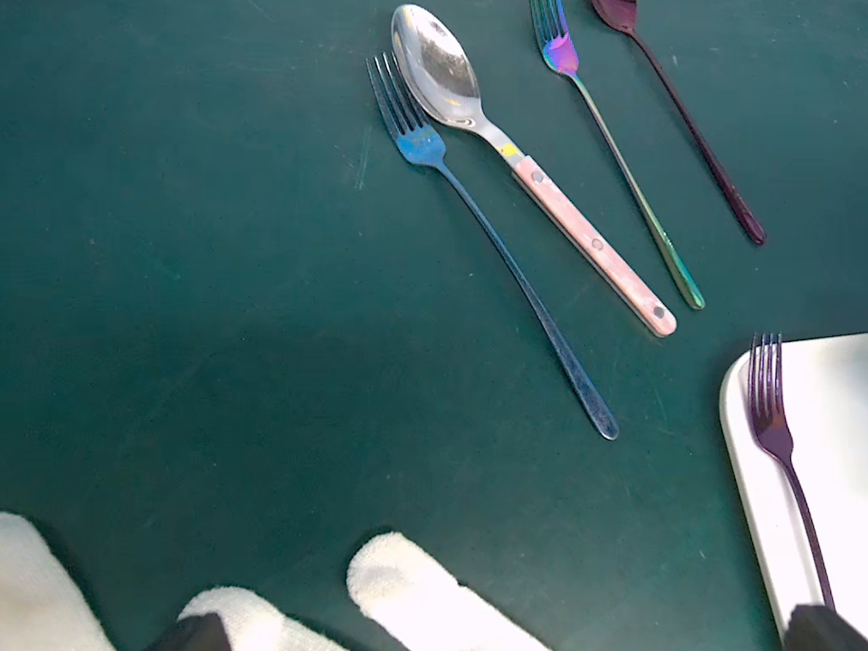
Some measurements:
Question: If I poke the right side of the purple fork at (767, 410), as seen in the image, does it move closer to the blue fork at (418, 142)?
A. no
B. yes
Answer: B.

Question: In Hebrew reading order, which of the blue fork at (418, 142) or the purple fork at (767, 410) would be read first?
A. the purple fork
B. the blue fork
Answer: A.

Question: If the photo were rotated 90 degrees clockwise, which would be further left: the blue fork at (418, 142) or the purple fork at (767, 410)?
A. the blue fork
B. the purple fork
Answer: B.

